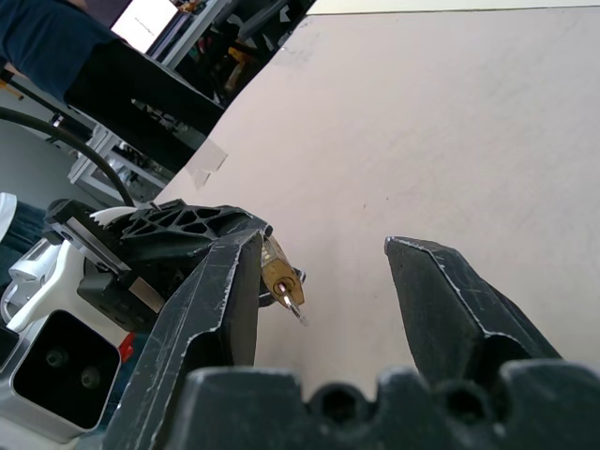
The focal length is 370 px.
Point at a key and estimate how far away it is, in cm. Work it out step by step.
Location: (282, 281)
Edge pixels: (269, 291), (296, 274)
Span in the image = sqrt((296 - 269)^2 + (291 - 274)^2) = 32 px
True span: about 1.1 cm
Depth = focal length * true span / span in the image = 370 * 1.1 / 32 = 12.7 cm
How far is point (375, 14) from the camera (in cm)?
39.7
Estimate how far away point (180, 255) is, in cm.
14.1
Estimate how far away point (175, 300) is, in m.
0.068
